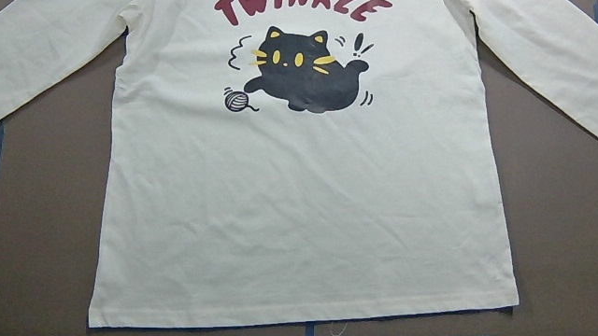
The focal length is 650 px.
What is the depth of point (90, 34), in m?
0.888
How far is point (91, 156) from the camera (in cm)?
83.4
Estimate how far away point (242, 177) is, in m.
0.826
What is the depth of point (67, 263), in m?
0.786
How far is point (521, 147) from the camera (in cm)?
84.9
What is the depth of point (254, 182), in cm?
82.5
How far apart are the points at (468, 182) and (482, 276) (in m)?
0.116
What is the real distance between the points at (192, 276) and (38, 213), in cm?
20.9
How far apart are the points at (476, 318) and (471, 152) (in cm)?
20.4
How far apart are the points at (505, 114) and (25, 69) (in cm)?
64.1
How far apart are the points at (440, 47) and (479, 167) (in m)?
0.174
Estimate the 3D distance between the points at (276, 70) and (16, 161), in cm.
35.0
